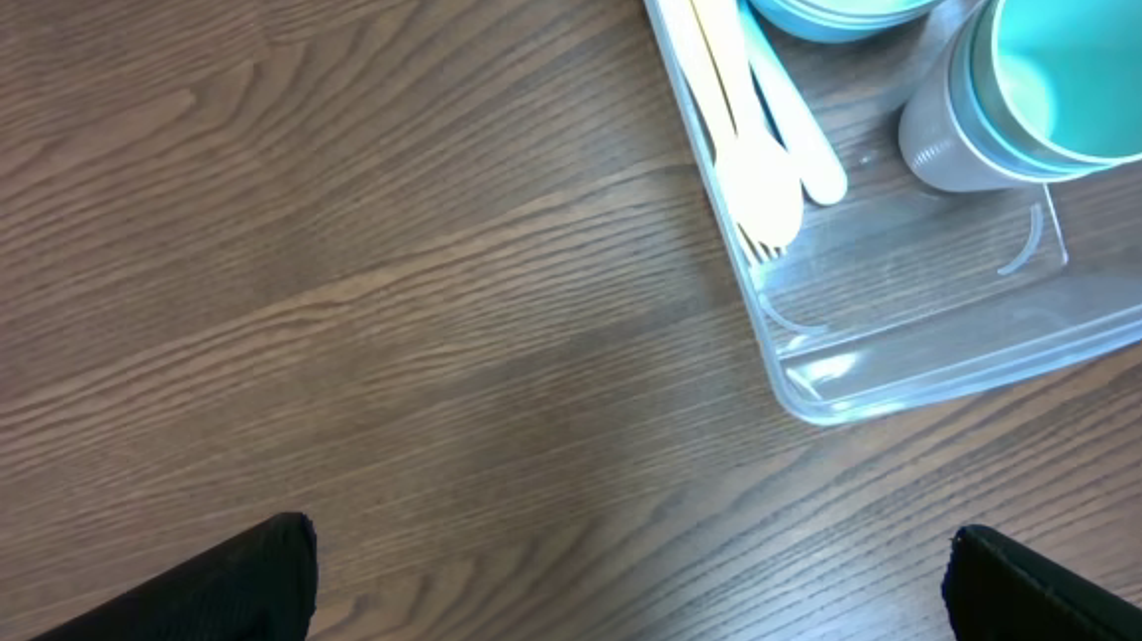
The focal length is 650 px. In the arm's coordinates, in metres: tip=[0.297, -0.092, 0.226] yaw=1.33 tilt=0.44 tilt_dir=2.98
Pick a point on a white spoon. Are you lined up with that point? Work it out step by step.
White spoon: at (816, 159)
Going straight down, the gripper lands at: (649, 377)
Error right in the picture ≈ 0.080 m
Error up in the picture ≈ 0.108 m
Picture right, in the arm's axes = (cos(yaw), sin(yaw)) = (cos(1.33), sin(1.33)) = (0.238, 0.971)
Picture up, in the arm's axes = (-sin(yaw), cos(yaw)) = (-0.971, 0.238)
Move = error right × picture right + error up × picture up = 0.080 × (0.238, 0.971) + 0.108 × (-0.971, 0.238) = (-0.086, 0.103) m
New position = tip + move = (0.297, -0.092) + (-0.086, 0.103) = (0.211, 0.011) m
Length of the move = √((-0.086)² + 0.103²) = 0.134 m
Lined up (within 0.02 m)? 0.134 ≥ 0.02, so no
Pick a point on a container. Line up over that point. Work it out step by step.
Container: at (939, 295)
Going straight down, the gripper lands at: (649, 377)
Error right in the picture ≈ 0.146 m
Error up in the picture ≈ 0.044 m
Picture right, in the arm's axes = (cos(yaw), sin(yaw)) = (cos(1.33), sin(1.33)) = (0.238, 0.971)
Picture up, in the arm's axes = (-sin(yaw), cos(yaw)) = (-0.971, 0.238)
Move = error right × picture right + error up × picture up = 0.146 × (0.238, 0.971) + 0.044 × (-0.971, 0.238) = (-0.008, 0.152) m
New position = tip + move = (0.297, -0.092) + (-0.008, 0.152) = (0.289, 0.060) m
Length of the move = √((-0.008)² + 0.152²) = 0.152 m
Lined up to begin with (within 0.02 m)? 0.152 ≥ 0.02, so no
